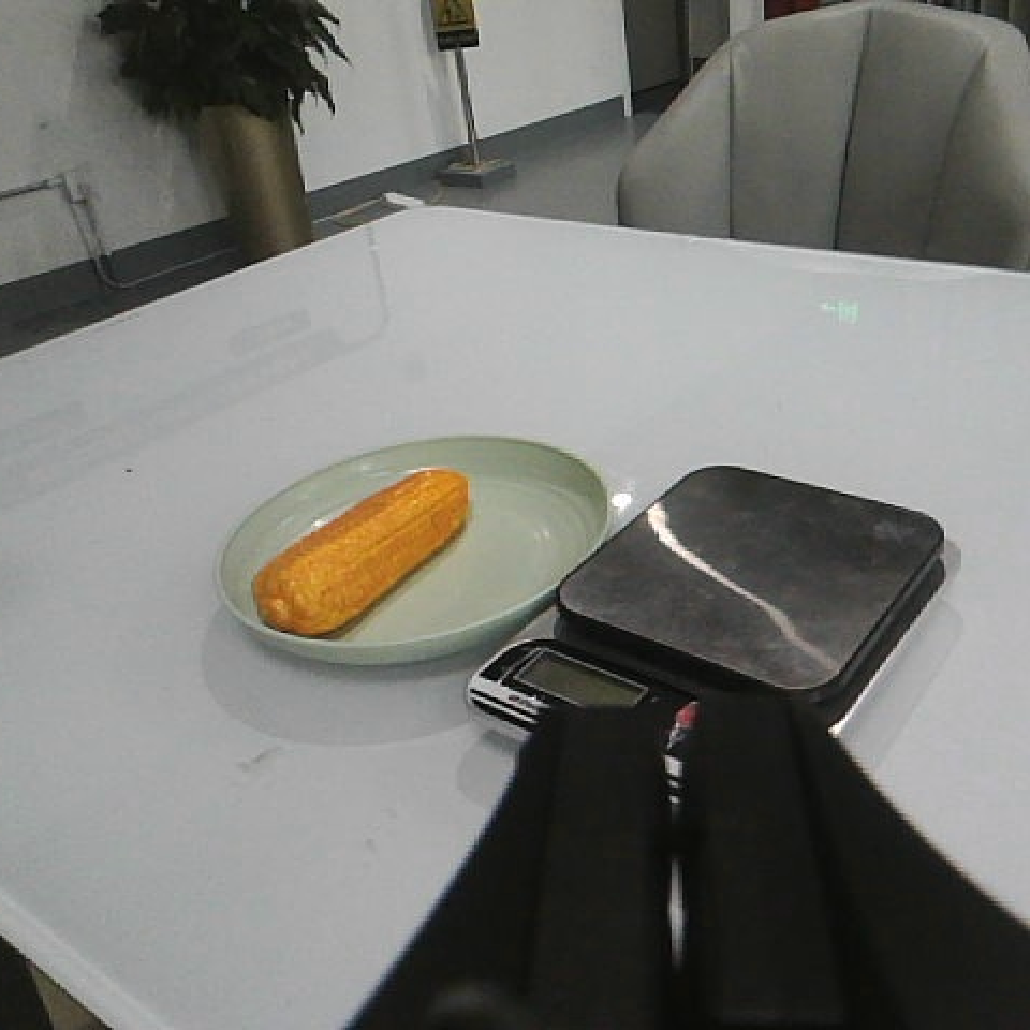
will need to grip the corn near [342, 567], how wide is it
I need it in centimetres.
approx. 4.2 centimetres
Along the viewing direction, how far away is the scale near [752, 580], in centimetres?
approx. 45.7 centimetres
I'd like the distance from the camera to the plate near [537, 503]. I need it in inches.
approx. 23.1 inches
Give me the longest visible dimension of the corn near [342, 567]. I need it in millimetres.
approx. 125 millimetres
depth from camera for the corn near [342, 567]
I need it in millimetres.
approx. 493 millimetres
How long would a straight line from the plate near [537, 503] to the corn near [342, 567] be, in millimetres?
approx. 128 millimetres
